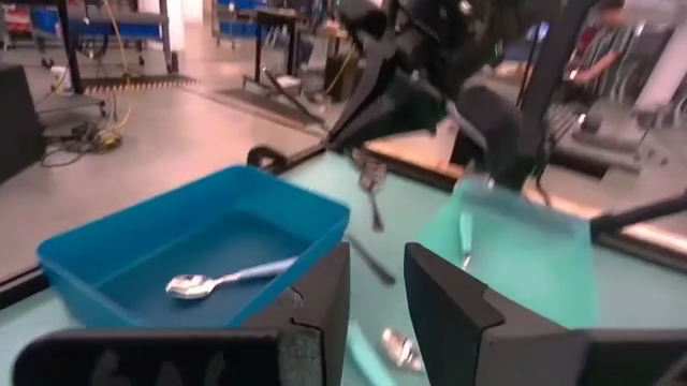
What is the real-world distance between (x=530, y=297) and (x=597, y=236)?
230 mm

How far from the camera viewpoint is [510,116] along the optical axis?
20.5cm

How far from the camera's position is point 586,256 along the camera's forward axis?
20.38 inches

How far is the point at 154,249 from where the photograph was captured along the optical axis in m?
0.39

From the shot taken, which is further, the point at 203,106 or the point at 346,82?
the point at 346,82

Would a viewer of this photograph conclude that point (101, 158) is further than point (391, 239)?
Yes

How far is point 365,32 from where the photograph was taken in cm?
29.0

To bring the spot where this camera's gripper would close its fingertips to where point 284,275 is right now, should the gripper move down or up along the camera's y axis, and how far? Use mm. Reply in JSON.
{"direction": "down", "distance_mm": 52}

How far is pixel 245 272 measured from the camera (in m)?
0.38

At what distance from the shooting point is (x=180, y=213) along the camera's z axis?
16.32 inches

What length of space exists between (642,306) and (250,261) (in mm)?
501

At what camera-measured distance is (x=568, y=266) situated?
499 mm

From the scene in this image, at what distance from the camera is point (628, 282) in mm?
486

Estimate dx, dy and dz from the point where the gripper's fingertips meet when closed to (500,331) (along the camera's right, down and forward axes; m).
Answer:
(0.015, 0.003, -0.053)

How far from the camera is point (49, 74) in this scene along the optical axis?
3.15 m

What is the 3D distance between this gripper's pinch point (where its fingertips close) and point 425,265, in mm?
24

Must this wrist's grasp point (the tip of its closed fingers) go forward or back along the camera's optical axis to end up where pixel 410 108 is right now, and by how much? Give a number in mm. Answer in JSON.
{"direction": "forward", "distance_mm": 142}

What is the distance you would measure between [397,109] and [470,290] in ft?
0.65

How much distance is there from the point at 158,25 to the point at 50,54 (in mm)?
1156

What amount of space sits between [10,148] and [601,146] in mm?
2785

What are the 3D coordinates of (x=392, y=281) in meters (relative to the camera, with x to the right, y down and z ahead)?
(0.055, 0.102, 0.417)

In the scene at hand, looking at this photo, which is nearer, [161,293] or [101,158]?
[161,293]

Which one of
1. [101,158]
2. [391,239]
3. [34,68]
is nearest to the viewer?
[391,239]

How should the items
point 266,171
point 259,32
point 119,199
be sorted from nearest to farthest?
1. point 266,171
2. point 119,199
3. point 259,32

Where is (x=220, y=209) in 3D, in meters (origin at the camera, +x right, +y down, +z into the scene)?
(-0.171, 0.018, 0.471)

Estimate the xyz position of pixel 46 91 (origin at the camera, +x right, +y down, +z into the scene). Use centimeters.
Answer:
(-251.4, -87.7, 288.1)

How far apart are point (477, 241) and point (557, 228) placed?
13.8cm
